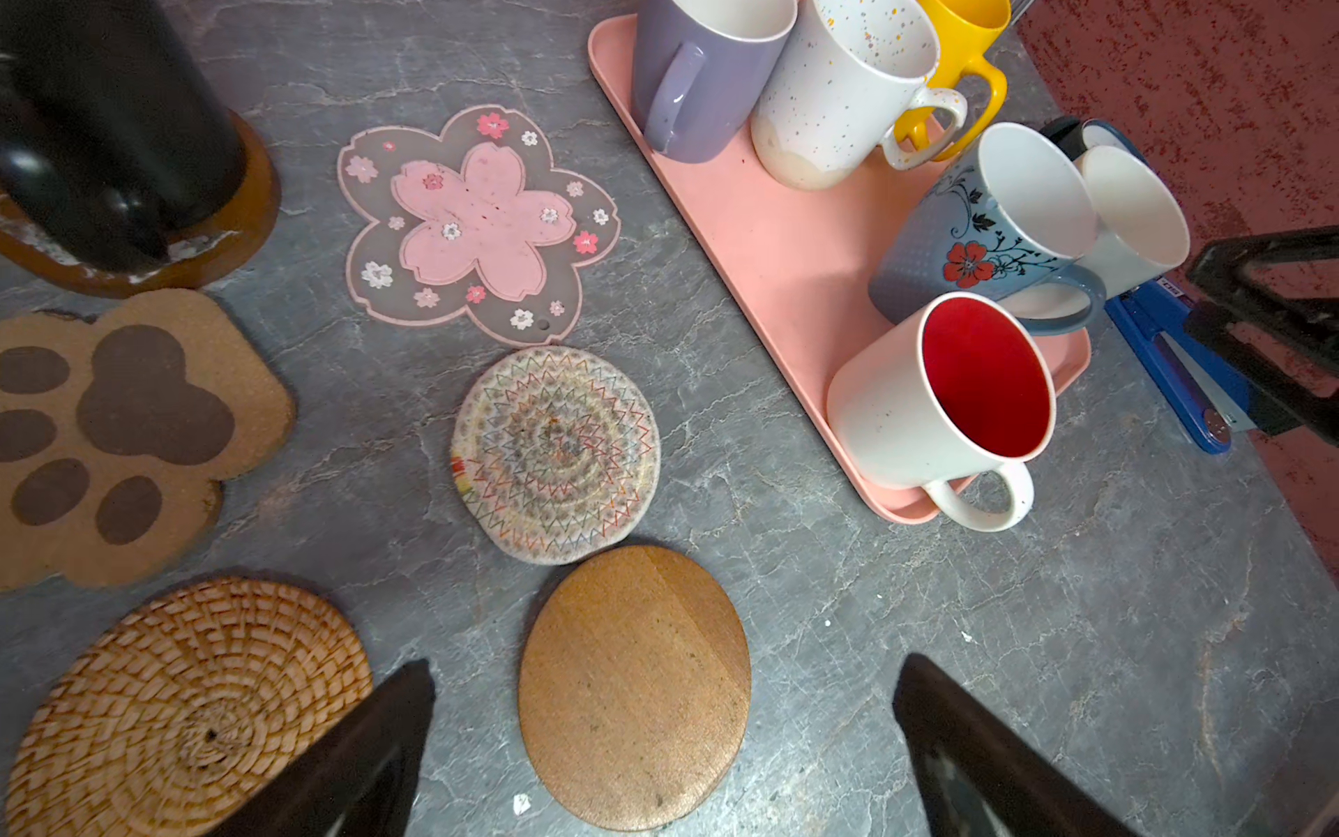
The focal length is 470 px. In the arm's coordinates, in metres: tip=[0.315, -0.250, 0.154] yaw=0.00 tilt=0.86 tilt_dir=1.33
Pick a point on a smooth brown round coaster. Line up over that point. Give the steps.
Smooth brown round coaster: at (633, 689)
Spot straight below the gripper: (581, 642)
Gap right in the image ≈ 0.025 m
Gap up in the image ≈ -0.019 m
Image right, in the arm's axes = (cos(yaw), sin(yaw)) = (cos(0.00), sin(0.00)) = (1.000, 0.000)
Image up, in the arm's axes = (-sin(yaw), cos(yaw)) = (0.000, 1.000)
Move = gap right × image right + gap up × image up = 0.025 × (1.000, 0.000) + (-0.019) × (0.000, 1.000) = (0.025, -0.019) m
New position = tip + move = (0.315, -0.250) + (0.025, -0.019) = (0.340, -0.269) m
Length of the move = √(0.025² + (-0.019)²) = 0.031 m
Lined up before moving (within 0.02 m)? 0.031 ≥ 0.02, so no
